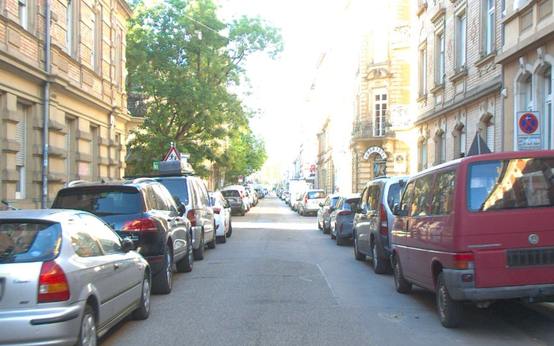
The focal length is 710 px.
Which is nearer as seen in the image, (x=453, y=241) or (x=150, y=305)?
(x=453, y=241)

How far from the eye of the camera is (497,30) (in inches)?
737

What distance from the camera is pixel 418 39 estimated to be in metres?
28.8

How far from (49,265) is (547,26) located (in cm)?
1220

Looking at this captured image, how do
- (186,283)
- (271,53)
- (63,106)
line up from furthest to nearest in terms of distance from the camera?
(271,53)
(63,106)
(186,283)

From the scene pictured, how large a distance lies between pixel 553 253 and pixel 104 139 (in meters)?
19.9

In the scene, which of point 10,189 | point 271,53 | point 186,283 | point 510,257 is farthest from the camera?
point 271,53

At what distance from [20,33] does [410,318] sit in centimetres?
1239

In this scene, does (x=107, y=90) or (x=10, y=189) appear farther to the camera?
(x=107, y=90)

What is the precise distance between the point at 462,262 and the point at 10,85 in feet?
40.5

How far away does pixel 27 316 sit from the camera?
5.65 meters

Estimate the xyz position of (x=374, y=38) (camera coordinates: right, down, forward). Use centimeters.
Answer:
(618, -815, 4508)

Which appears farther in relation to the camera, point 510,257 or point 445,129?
point 445,129

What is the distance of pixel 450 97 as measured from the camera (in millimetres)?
23560

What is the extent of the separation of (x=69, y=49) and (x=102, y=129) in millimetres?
3718

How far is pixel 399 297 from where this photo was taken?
34.4 ft

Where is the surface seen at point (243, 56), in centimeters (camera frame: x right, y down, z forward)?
(-198, -667, 4271)

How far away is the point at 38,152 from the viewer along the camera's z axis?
18.5 metres

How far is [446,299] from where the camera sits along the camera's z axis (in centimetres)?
842

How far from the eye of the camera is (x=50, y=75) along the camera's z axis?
1868 centimetres

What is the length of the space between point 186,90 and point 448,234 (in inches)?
1268

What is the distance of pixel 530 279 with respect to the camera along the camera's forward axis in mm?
7717

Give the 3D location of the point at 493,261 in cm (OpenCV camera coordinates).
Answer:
(237, 92, 771)
